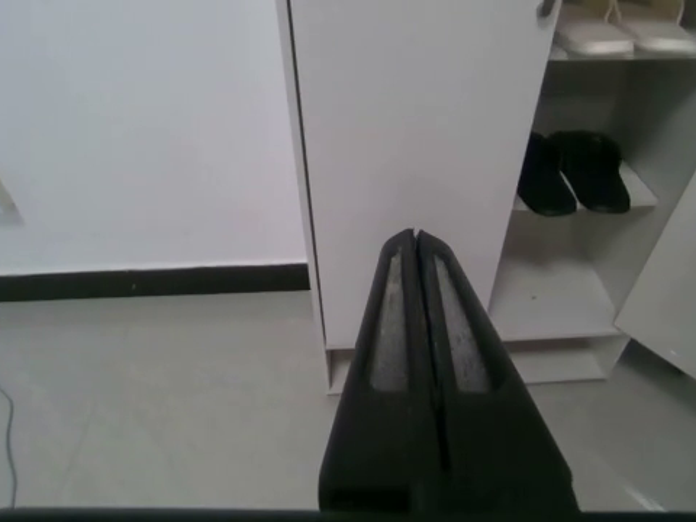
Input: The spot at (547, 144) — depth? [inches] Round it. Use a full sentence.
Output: In this image, the depth of the spot at (547, 144) is roughly 29 in.
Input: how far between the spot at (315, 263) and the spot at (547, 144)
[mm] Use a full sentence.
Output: In the real scene, the spot at (315, 263) and the spot at (547, 144) are separated by 424 mm, point to point.
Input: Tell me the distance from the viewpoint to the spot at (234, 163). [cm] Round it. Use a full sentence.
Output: In this image, the depth of the spot at (234, 163) is roughly 82 cm.
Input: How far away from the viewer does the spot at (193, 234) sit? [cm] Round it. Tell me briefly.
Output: The depth of the spot at (193, 234) is 92 cm.
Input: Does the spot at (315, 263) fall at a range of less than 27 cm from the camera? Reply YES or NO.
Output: NO
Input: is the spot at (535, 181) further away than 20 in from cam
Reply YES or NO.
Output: YES
